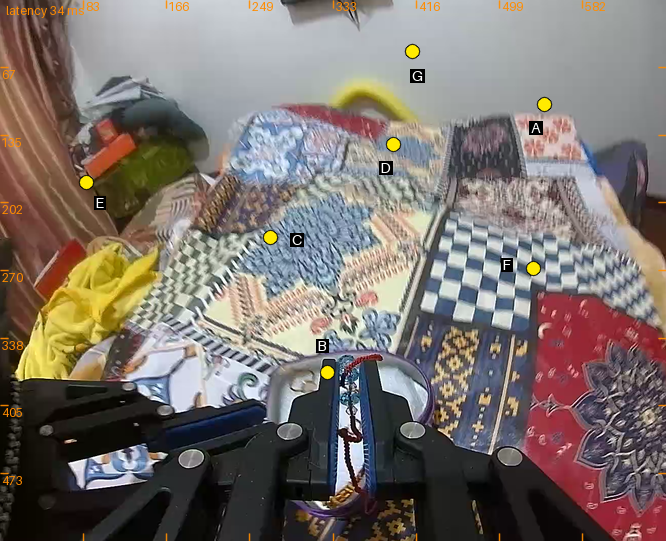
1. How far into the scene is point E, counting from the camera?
131.1 cm or so.
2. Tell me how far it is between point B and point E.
I get 191.4 cm.
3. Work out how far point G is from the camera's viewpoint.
Roughly 96.2 cm from the viewpoint.
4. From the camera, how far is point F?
I'd say 22.5 cm.
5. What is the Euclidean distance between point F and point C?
About 24.7 cm.
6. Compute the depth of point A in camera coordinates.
That's 90.8 cm.
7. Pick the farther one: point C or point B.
Point C is deeper.
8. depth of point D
Around 57.2 cm.
